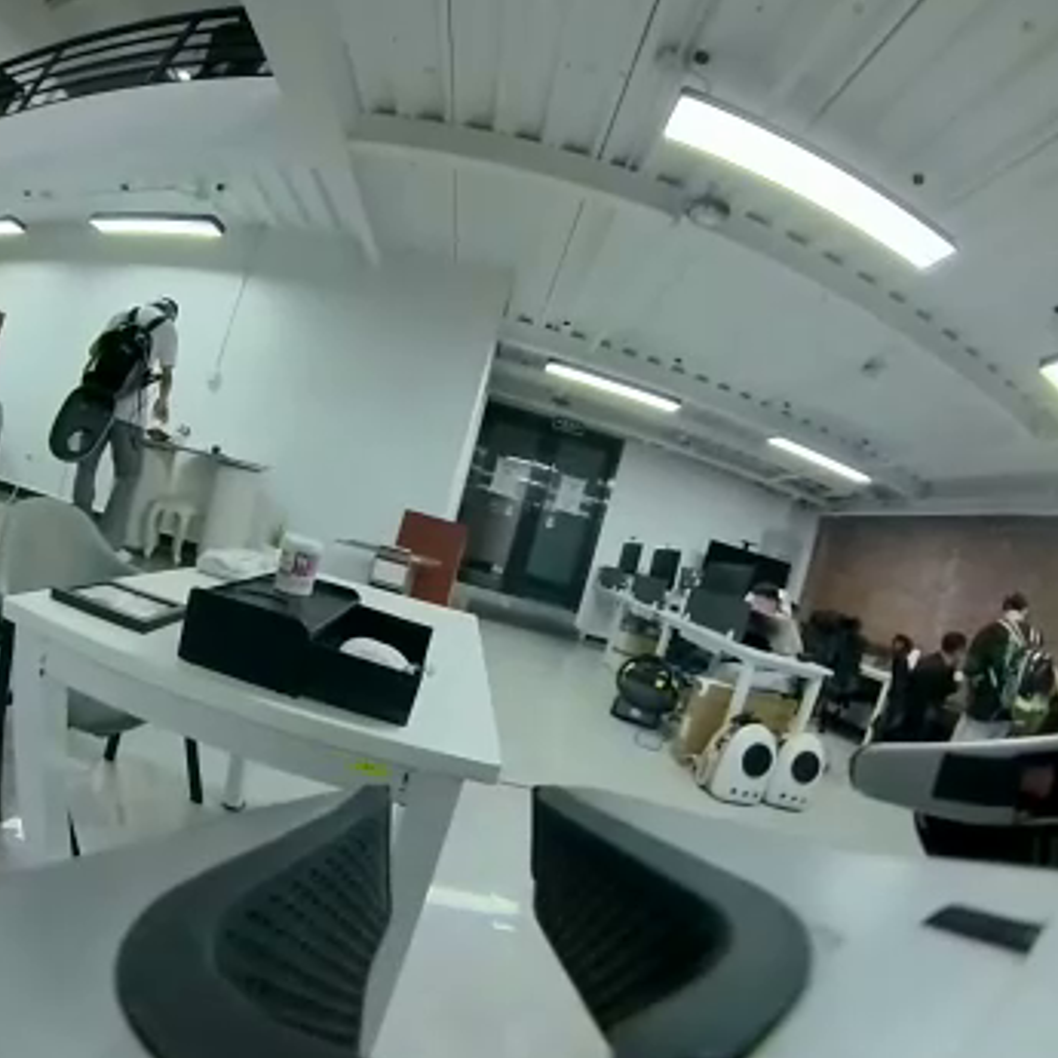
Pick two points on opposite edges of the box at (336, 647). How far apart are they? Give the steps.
Physical size ≈ 27.9 cm
Opposite edges: (189, 606), (422, 671)
Apparent size = sqrt((422 - 189)^2 + (671 - 606)^2) = 242 px
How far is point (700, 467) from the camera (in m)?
4.67
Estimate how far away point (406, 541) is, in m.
3.18
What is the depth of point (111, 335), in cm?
205.2
